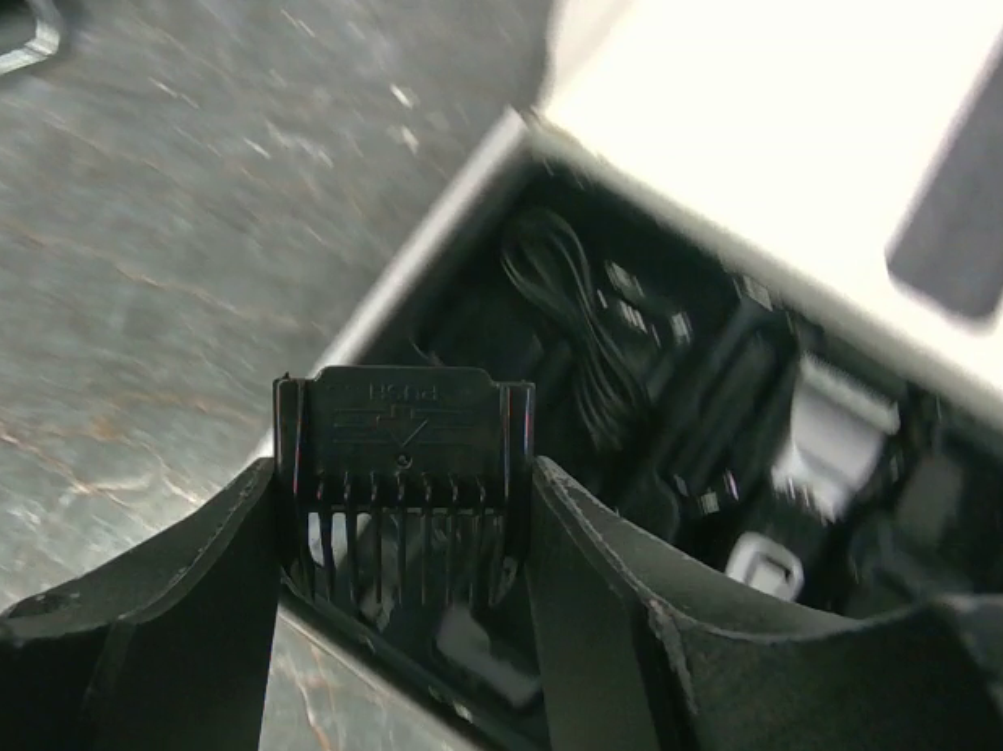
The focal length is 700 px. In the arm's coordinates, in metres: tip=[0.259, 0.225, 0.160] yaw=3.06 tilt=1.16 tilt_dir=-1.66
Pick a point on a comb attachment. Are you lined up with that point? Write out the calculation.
Comb attachment: at (403, 438)
Going straight down, the gripper lands at: (406, 472)
Gap right in the picture: about 0.000 m
Gap up in the picture: about 0.002 m
Picture right, in the arm's axes = (cos(yaw), sin(yaw)) = (cos(3.06), sin(3.06)) = (-0.997, 0.082)
Picture up, in the arm's axes = (-sin(yaw), cos(yaw)) = (-0.082, -0.997)
Move = gap right * picture right + gap up * picture up = 0.000 * (-0.997, 0.082) + 0.002 * (-0.082, -0.997) = (0.000, -0.002) m
New position = tip + move = (0.259, 0.225) + (0.000, -0.002) = (0.259, 0.223) m
Length of the move = sqrt(0.000^2 + (-0.002)^2) = 0.002 m
Lined up (within 0.02 m)? 0.002 < 0.02, so yes
